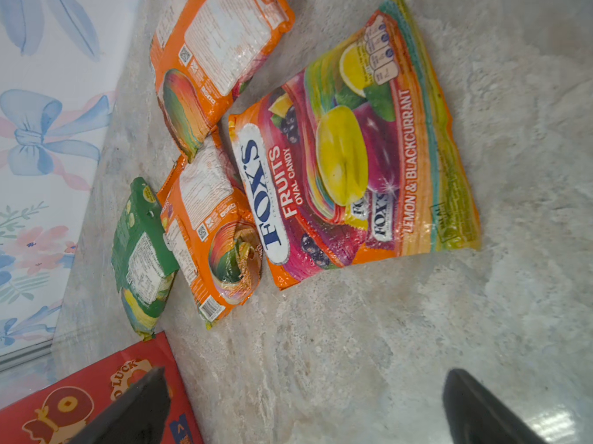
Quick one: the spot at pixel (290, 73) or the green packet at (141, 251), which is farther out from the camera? green packet at (141, 251)
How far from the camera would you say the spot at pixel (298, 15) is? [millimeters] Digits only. 213
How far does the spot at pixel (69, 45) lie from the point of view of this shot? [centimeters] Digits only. 38.0
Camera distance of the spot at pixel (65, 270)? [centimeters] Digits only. 68.2
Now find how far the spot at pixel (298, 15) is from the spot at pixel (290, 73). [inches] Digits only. 1.5
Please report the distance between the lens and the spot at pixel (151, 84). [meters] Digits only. 0.352
